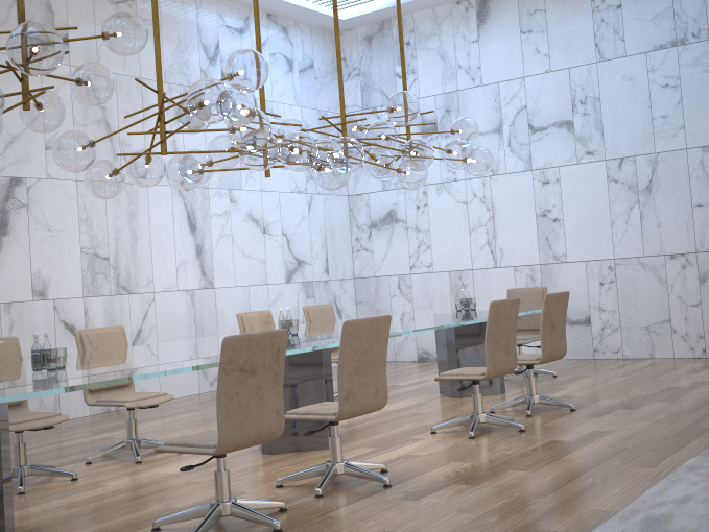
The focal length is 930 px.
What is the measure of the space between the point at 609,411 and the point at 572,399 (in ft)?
2.84

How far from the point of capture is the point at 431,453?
639 centimetres

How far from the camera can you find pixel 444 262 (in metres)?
13.0

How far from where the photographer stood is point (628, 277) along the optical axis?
11532 millimetres

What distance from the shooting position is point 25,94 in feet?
17.3

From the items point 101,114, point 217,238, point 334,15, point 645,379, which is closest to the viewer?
point 334,15

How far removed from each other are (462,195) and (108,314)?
521cm

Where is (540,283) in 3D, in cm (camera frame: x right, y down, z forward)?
(244, 22, 1221)

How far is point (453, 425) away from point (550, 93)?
20.5ft

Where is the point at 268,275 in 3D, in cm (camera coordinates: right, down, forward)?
(-114, 13, 1232)

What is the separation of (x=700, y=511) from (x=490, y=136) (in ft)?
28.5

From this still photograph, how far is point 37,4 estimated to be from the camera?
377 inches

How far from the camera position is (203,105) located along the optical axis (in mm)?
5527

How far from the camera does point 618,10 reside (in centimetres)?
1148

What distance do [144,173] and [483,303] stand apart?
7.03 m

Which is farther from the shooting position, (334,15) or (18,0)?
(334,15)

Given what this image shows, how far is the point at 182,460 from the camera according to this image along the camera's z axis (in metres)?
6.81

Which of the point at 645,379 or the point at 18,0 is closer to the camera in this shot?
the point at 18,0

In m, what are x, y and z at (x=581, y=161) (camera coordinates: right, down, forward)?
(2.90, -1.34, 11.83)

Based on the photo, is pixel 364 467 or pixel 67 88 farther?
pixel 67 88

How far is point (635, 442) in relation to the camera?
6.24 m

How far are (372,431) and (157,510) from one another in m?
2.54

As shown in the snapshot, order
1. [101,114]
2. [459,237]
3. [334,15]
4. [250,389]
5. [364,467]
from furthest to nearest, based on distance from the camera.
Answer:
[459,237]
[101,114]
[334,15]
[364,467]
[250,389]
